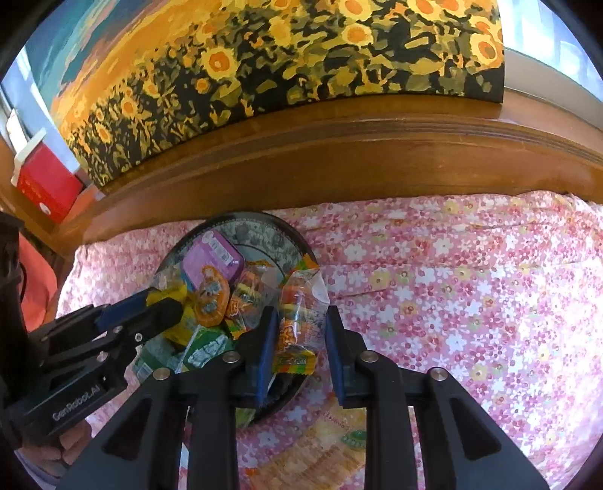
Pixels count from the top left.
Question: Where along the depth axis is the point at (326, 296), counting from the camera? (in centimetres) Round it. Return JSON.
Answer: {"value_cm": 12}

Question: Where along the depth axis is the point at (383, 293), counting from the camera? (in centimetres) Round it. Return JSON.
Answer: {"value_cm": 14}

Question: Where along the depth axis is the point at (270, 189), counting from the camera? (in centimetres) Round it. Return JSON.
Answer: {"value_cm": 17}

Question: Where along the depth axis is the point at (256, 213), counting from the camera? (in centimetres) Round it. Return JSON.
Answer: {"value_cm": 19}

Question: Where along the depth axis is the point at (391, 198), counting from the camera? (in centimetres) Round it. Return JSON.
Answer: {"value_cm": 16}

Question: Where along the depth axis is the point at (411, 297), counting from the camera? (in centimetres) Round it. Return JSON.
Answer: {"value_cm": 13}

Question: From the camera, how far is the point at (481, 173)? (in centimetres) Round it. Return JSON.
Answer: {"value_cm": 12}

